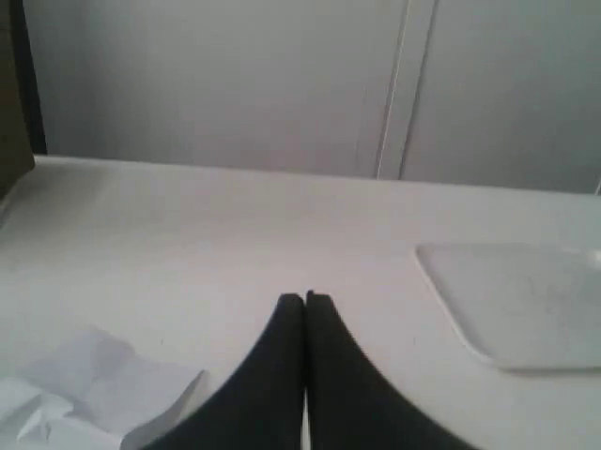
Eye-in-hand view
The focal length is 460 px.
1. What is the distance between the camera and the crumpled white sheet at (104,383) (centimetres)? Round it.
Approximately 33 cm.
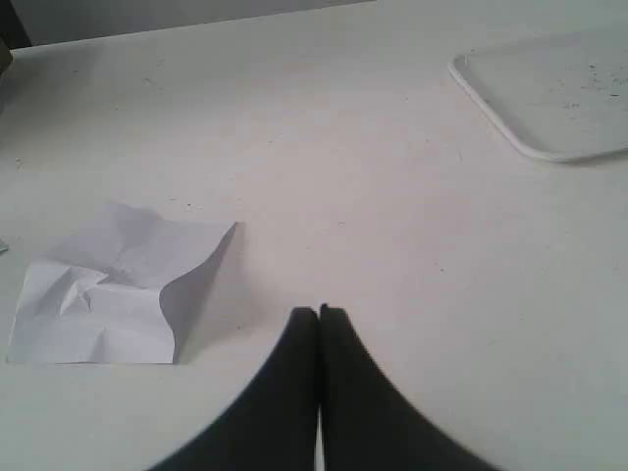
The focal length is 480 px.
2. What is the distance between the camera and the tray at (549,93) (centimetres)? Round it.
Approximately 44 cm.
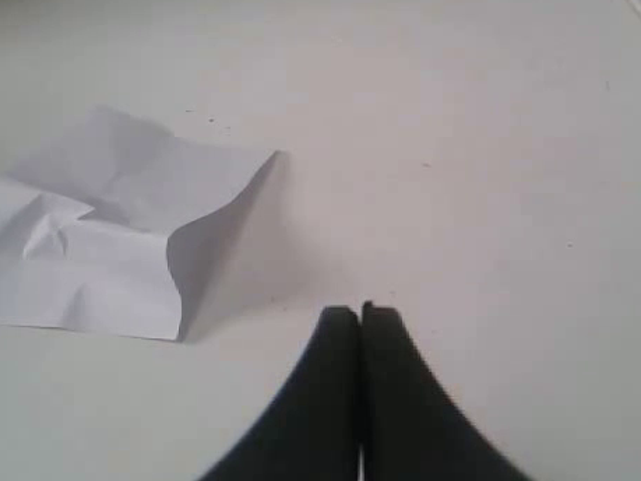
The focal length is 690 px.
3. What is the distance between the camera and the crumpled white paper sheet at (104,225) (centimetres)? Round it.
Approximately 29 cm.
